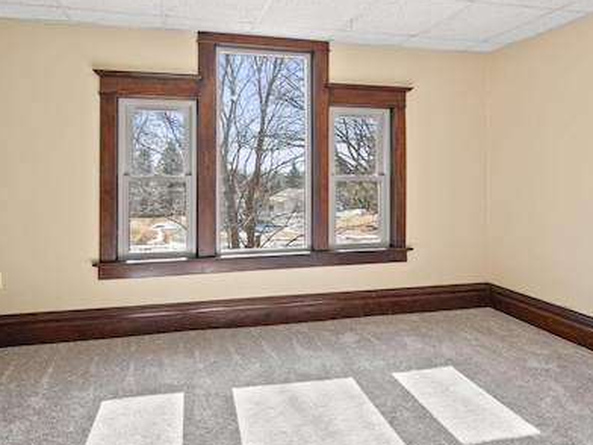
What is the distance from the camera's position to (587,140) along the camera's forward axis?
3.30m

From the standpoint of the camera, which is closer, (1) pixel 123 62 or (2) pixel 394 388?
(2) pixel 394 388

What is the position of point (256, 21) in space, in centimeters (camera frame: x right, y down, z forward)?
(-31, -154, 312)

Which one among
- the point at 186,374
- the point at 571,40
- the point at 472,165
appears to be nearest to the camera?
the point at 186,374

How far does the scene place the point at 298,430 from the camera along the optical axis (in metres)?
2.19

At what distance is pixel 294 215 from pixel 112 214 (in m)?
1.55

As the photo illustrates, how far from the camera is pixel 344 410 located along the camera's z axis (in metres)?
2.38

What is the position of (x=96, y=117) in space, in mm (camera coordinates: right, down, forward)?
(-1557, -815, 3118)

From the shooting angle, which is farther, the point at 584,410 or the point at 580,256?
the point at 580,256

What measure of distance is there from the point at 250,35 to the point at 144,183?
151 cm

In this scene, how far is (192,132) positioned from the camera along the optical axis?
11.2 ft

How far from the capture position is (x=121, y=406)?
2338 millimetres

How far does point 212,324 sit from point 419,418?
1.77 metres

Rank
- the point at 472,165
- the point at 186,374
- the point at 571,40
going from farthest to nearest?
1. the point at 472,165
2. the point at 571,40
3. the point at 186,374

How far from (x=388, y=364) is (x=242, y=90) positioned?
7.93 ft

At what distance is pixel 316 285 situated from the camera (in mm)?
3822

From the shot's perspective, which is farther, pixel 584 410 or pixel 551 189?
pixel 551 189

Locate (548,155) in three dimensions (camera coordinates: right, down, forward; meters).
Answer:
(2.04, -0.57, 3.62)

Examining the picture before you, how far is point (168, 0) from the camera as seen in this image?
2657mm

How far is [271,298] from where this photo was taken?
368 cm

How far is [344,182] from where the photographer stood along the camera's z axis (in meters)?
3.92

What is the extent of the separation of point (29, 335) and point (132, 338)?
74 centimetres

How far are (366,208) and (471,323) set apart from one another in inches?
51.2
